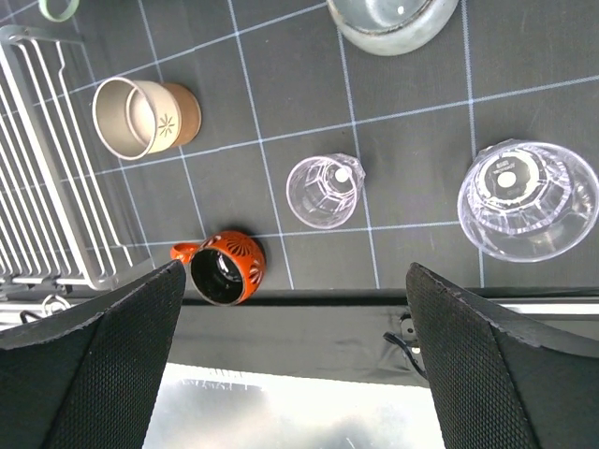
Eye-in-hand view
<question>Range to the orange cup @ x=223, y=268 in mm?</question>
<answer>452mm</answer>
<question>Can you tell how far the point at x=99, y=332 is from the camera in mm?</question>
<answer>86mm</answer>
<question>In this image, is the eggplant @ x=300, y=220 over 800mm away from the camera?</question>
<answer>No eggplant in view, so I can't say.</answer>
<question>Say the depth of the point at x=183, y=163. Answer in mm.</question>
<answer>445mm</answer>
